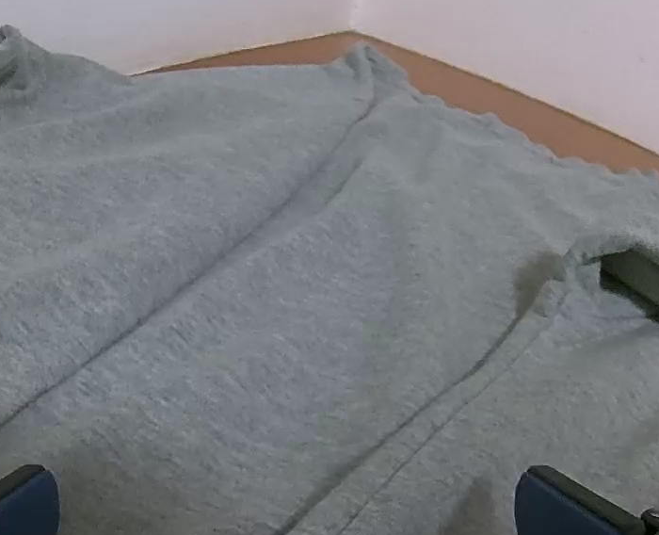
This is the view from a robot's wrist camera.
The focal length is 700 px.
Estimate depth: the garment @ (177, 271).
around 8.5 in
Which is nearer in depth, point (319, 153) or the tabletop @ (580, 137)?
point (319, 153)
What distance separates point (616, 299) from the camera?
around 10.3 in
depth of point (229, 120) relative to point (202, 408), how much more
around 6.1 in
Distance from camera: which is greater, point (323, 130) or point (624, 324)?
point (323, 130)
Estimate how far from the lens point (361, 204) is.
around 10.9 in
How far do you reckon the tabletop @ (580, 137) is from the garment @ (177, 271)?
around 16.8 in
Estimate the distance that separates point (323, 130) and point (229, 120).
around 1.8 in
